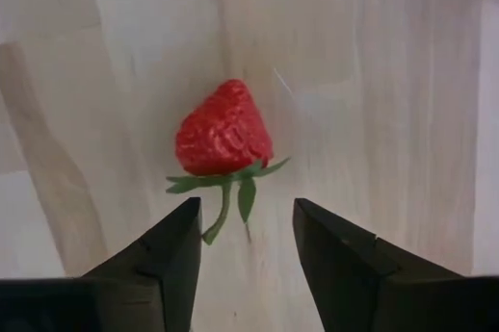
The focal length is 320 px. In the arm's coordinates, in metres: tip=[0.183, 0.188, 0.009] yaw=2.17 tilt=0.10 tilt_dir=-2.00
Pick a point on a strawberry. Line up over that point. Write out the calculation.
Strawberry: at (223, 142)
Where the gripper would land: (253, 189)
Offset right in the picture ~ -0.012 m
Offset up in the picture ~ 0.024 m
Picture right, in the arm's axes = (cos(yaw), sin(yaw)) = (cos(2.17), sin(2.17)) = (-0.564, 0.826)
Picture up, in the arm's axes = (-sin(yaw), cos(yaw)) = (-0.826, -0.564)
Move = offset right * picture right + offset up * picture up = -0.012 * (-0.564, 0.826) + 0.024 * (-0.826, -0.564) = (-0.013, -0.023) m
Target = tip + move = (0.183, 0.188) + (-0.013, -0.023) = (0.170, 0.165) m
Distance to move = sqrt((-0.013)**2 + (-0.023)**2) = 0.026 m
Lined up before the move (within 0.02 m)? 0.026 >= 0.02, so no
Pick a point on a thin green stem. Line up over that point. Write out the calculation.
Thin green stem: at (218, 226)
Where the gripper would land: (253, 189)
Offset right in the picture ~ -0.015 m
Offset up in the picture ~ -0.019 m
Picture right, in the arm's axes = (cos(yaw), sin(yaw)) = (cos(2.17), sin(2.17)) = (-0.564, 0.826)
Picture up, in the arm's axes = (-sin(yaw), cos(yaw)) = (-0.826, -0.564)
Move = offset right * picture right + offset up * picture up = -0.015 * (-0.564, 0.826) + (-0.019) * (-0.826, -0.564) = (0.024, -0.002) m
Target = tip + move = (0.183, 0.188) + (0.024, -0.002) = (0.207, 0.186) m
Distance to move = sqrt(0.024**2 + (-0.002)**2) = 0.024 m
Lined up before the move (within 0.02 m)? 0.024 >= 0.02, so no
